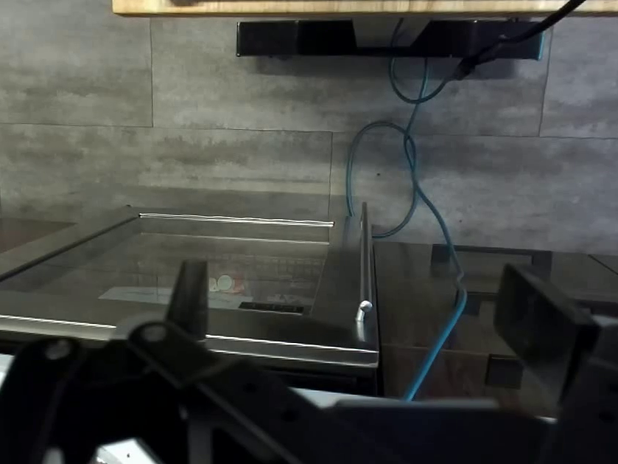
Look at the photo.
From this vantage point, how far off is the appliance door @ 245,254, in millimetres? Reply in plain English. 1078mm from the camera.
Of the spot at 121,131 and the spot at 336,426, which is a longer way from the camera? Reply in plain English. I'd go with the spot at 121,131.
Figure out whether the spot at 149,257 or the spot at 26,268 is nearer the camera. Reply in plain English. The spot at 26,268, I think.
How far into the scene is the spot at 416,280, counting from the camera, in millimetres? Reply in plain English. Looks like 964mm.
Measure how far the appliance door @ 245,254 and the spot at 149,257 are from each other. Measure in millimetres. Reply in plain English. Looks like 193mm.
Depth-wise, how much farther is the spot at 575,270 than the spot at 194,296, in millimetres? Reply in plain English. It's 953mm deeper.
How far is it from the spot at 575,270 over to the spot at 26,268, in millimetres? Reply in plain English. Best guess: 976mm.
